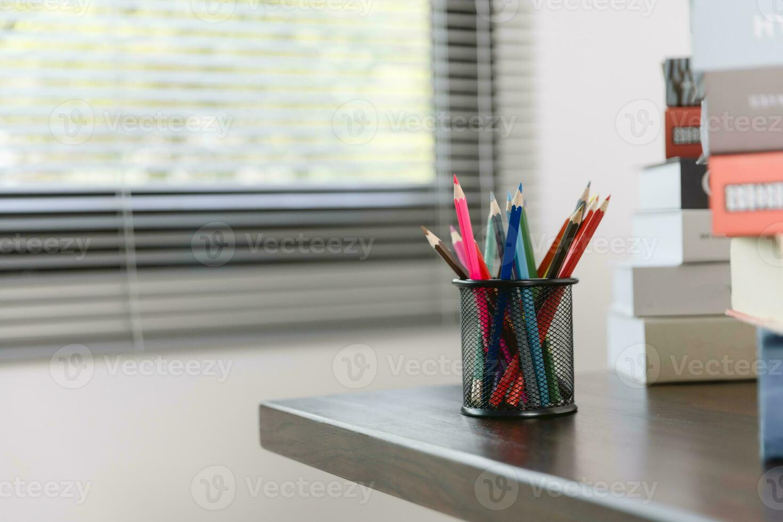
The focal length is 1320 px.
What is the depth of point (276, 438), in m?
1.06
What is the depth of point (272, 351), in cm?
147.3
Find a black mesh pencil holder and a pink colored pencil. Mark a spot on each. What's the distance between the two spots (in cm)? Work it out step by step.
Black mesh pencil holder: pixel (518, 348), depth ≈ 96.5 cm
Pink colored pencil: pixel (466, 231), depth ≈ 98.5 cm
Offset across the image ≈ 9.3 cm
Depth offset = 98.5 − 96.5 = 2.0 cm
Total distance = √(offset across the image² + depth offset²) = √(9.3² + 2.0²) = 9.5 cm
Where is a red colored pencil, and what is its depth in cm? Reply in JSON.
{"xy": [583, 242], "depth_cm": 99.8}
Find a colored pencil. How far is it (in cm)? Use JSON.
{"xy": [528, 312], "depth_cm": 97.0}
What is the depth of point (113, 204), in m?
1.44
